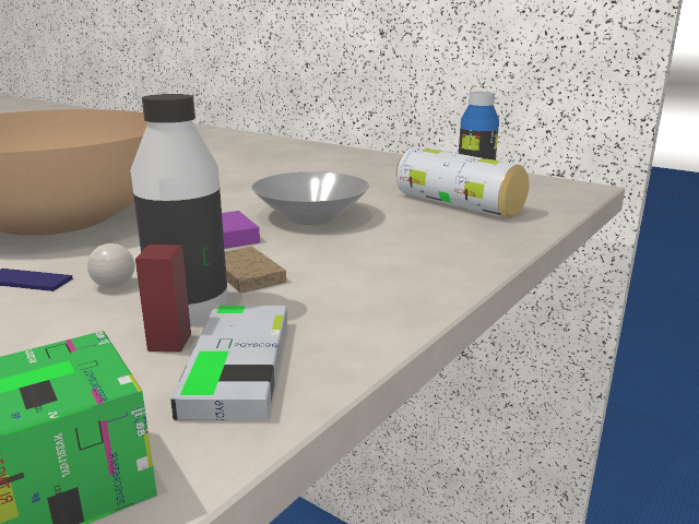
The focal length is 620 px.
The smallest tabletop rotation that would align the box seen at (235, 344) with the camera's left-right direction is 90°.
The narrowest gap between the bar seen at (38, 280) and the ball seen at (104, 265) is 2.4 cm.
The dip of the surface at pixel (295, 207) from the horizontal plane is 47°.
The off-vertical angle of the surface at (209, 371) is 90°.
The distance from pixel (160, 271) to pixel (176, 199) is 4.7 cm.
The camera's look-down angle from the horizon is 22°.
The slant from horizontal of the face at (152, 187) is 90°.
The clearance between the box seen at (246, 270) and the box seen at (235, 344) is 4.6 cm.
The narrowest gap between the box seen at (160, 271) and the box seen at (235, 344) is 1.2 cm.
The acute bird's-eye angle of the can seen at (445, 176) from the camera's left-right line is 44°.
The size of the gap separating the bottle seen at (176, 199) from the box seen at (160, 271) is 1.1 cm.
